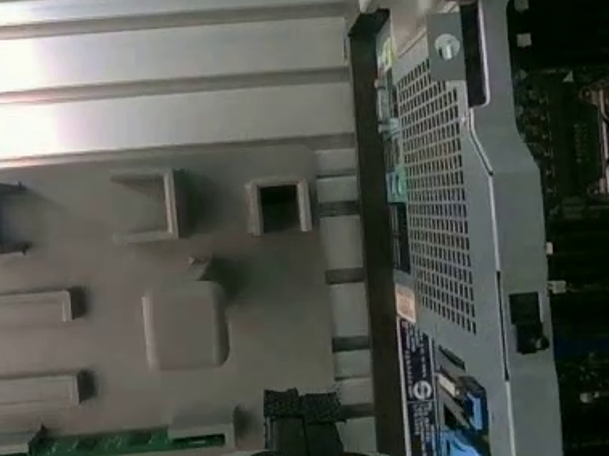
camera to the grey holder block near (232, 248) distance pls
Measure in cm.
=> 36.7 centimetres
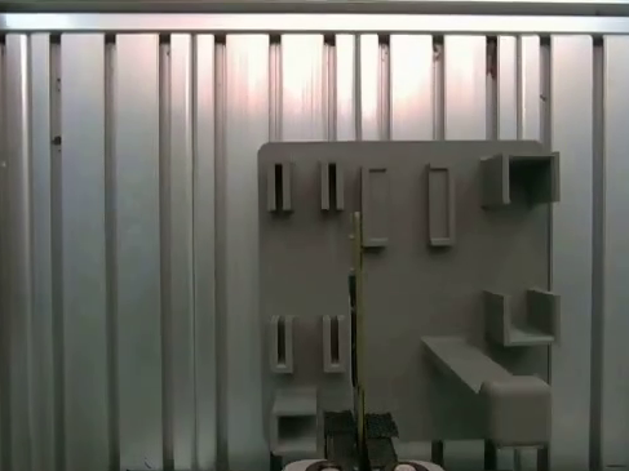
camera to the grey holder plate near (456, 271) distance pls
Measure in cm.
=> 36.6 centimetres
